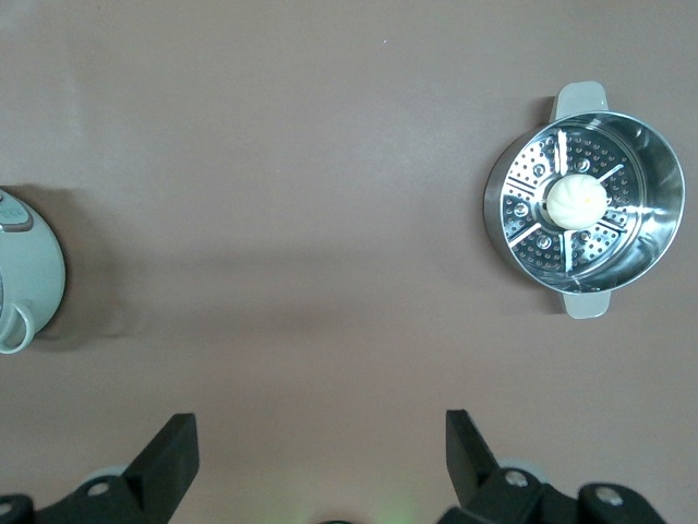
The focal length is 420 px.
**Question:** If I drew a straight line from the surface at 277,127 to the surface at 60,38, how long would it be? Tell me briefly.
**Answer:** Approximately 33 cm.

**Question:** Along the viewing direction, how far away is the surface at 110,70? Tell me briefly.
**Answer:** Maybe 60 cm.

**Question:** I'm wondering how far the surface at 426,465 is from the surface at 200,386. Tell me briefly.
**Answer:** They're about 39 cm apart.

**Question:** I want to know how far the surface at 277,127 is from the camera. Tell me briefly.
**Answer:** Its depth is about 61 cm.

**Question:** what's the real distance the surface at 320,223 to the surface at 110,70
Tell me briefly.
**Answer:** Best guess: 37 cm.

